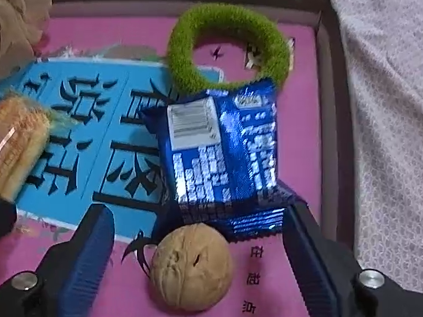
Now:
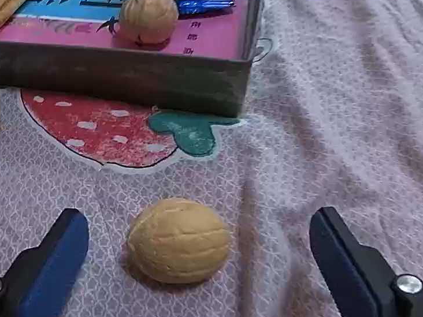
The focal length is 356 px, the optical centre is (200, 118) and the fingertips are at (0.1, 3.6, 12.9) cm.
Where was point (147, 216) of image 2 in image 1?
out of view
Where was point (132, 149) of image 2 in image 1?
out of view
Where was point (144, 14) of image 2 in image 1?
[188, 292]
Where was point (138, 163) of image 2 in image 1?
out of view
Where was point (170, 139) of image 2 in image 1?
out of view
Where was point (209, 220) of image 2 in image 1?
out of view
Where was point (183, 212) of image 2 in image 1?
out of view
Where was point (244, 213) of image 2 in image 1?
out of view
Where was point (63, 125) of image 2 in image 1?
out of view
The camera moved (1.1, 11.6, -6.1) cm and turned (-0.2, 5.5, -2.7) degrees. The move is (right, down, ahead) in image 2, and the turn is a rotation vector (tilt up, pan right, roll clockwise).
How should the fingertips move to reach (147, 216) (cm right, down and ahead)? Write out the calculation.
Match in image 1: out of view, so can't triangulate
Estimated depth ~ 11.1 cm
Right of the camera ~ -1.7 cm
Down from the camera ~ 3.2 cm
Offset = (right, down, depth) - fingertips = (-1.7, 3.2, 11.1) - (0.1, 3.6, 12.9) = (-1.8, -0.4, -1.8) cm
Between the fingers? yes
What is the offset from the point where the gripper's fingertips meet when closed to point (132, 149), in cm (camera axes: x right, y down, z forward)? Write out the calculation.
Match in image 1: out of view, so can't triangulate
Estimated depth ~ 15.8 cm
Right of the camera = (x - centre x) * depth / focal length = (132 - 200) * 15.8 / 356 = -3.0 cm
Down from the camera = (y - centre y) * depth / focal length = (149 - 118) * 15.8 / 356 = 1.4 cm
Offset = (right, down, depth) - fingertips = (-3.0, 1.4, 15.8) - (0.1, 3.6, 12.9) = (-3.1, -2.2, 2.9) cm
Between the fingers? no
